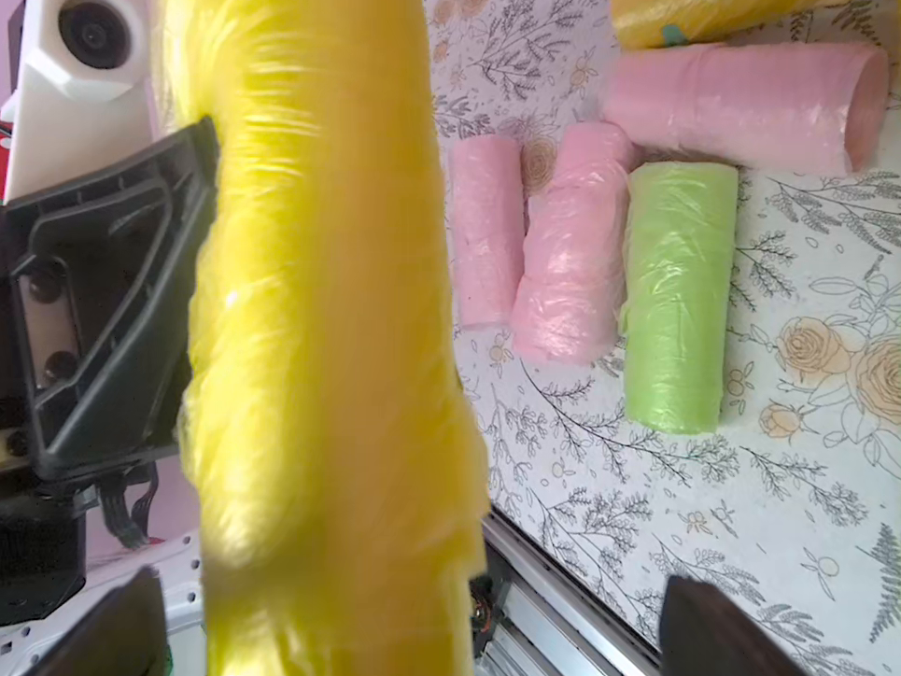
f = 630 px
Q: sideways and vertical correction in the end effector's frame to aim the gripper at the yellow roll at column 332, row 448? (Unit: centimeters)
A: Move 1.1 centimeters to the left and 2.3 centimeters up.
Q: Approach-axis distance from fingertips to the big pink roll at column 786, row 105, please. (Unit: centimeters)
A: Approximately 24.6 centimeters.
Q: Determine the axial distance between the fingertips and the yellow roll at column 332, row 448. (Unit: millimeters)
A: 11 millimeters more.
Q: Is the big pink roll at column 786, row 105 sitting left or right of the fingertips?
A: Going by the photo, right.
